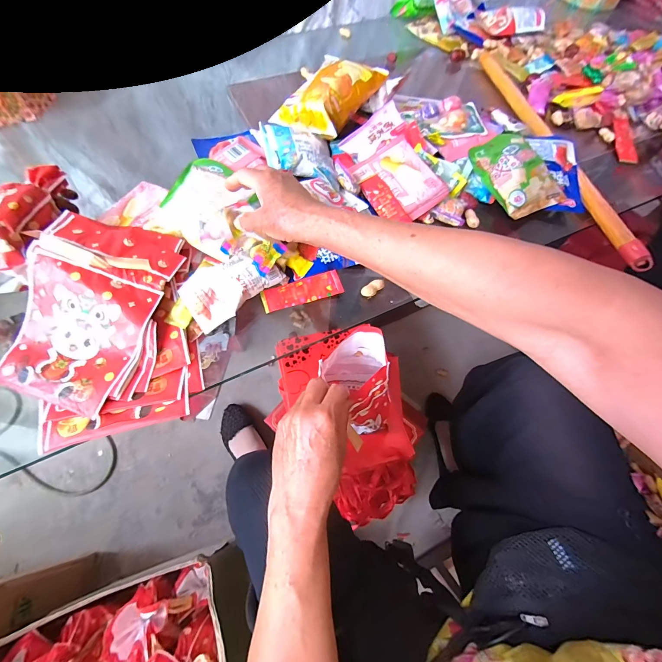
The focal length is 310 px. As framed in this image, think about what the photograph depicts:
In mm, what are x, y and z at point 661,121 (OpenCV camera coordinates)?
(672, -425, 624)

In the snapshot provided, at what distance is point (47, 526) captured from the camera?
0.691m

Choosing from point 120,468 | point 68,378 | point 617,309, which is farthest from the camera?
point 120,468

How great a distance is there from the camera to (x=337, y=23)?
2.584ft

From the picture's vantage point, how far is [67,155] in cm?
73.6

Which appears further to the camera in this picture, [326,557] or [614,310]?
[326,557]

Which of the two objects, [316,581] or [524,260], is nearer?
[524,260]

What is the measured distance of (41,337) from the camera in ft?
1.190

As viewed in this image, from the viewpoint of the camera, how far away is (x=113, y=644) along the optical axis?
37.2 cm

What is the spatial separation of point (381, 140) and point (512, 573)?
2.006 feet

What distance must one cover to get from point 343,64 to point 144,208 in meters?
0.424

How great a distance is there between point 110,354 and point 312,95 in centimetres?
50.9

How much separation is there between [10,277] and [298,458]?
0.417 m

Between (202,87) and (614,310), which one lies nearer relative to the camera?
(614,310)

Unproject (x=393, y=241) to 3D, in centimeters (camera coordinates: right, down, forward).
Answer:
(5.2, -7.5, 25.6)

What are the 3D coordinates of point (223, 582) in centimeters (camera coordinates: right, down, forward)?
(-14.8, 34.7, 42.3)

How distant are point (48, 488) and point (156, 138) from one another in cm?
89.8

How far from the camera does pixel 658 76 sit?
2.322ft

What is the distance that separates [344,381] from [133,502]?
0.617 meters

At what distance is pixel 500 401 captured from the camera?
474 millimetres

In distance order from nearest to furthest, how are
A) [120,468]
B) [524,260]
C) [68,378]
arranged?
[524,260]
[68,378]
[120,468]

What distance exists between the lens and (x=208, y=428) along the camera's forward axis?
79.1 cm

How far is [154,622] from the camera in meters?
0.385
